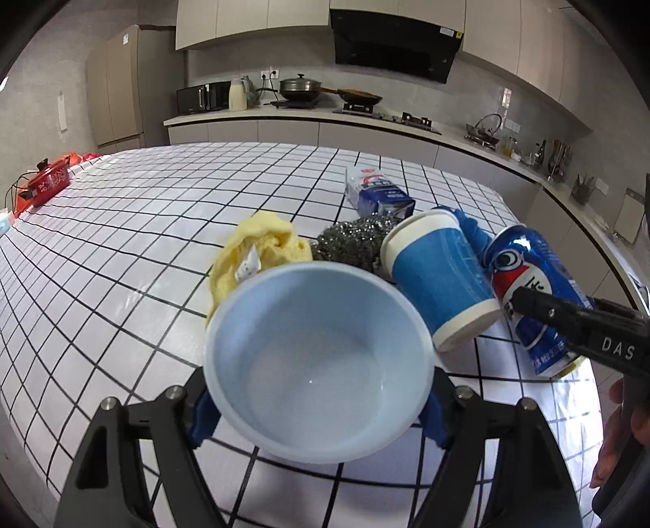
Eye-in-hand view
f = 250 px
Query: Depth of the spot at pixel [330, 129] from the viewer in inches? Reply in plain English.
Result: The spot at pixel [330, 129] sits about 54 inches away.
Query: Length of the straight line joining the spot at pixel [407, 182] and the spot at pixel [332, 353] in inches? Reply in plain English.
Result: It's about 14 inches.
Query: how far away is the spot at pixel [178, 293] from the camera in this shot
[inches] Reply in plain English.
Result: 7 inches.
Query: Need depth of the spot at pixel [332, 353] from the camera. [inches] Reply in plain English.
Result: About 5 inches.
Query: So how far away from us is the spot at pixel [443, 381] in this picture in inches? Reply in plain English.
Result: The spot at pixel [443, 381] sits about 3 inches away.
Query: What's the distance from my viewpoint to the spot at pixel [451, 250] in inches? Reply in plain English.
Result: It's roughly 6 inches from the lens.
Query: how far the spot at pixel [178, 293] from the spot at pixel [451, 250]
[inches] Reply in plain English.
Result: The distance is about 8 inches.
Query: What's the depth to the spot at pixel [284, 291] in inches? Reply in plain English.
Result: It's about 4 inches away.
